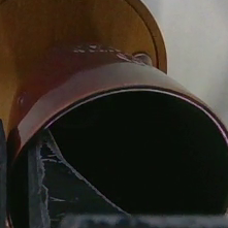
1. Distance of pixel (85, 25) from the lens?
19.7 centimeters
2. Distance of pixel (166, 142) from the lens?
16.7 centimeters
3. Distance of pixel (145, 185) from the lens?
16.9 centimeters
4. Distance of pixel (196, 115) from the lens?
14.3 centimeters
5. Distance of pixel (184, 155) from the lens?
16.0 centimeters
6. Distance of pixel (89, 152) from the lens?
18.9 centimeters
